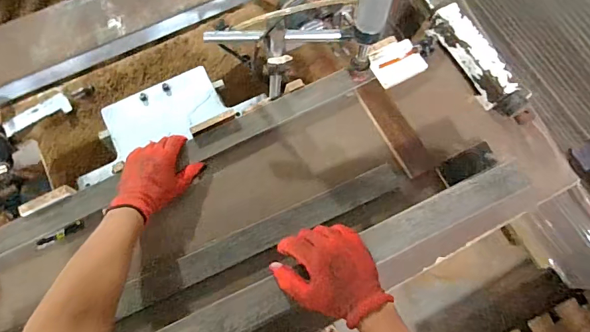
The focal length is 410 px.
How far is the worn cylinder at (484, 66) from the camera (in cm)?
75.2
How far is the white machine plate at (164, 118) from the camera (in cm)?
82.4
